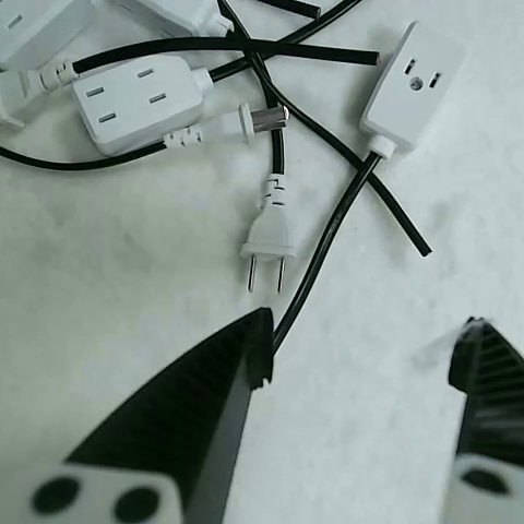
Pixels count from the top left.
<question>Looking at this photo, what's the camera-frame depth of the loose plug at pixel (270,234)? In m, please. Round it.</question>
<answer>0.21</answer>
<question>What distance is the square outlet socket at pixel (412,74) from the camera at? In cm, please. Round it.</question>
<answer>21</answer>
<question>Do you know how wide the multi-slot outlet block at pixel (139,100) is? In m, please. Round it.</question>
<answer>0.03</answer>
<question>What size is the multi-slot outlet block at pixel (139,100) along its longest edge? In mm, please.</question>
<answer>54</answer>
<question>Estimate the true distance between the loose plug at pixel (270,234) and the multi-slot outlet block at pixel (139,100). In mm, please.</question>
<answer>76</answer>
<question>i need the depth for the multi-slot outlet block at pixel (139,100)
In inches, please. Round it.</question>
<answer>8</answer>
